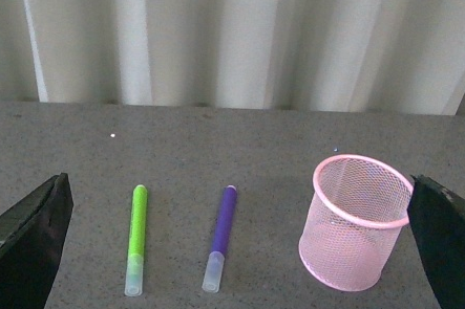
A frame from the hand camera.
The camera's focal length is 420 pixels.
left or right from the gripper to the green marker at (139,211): Left
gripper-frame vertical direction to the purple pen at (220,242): Down
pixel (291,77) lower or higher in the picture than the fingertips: Higher
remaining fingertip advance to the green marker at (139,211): 258 mm
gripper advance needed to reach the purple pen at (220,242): 221 mm
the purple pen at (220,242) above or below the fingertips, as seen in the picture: Below
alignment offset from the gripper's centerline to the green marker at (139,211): Left by 73 mm and down by 257 mm
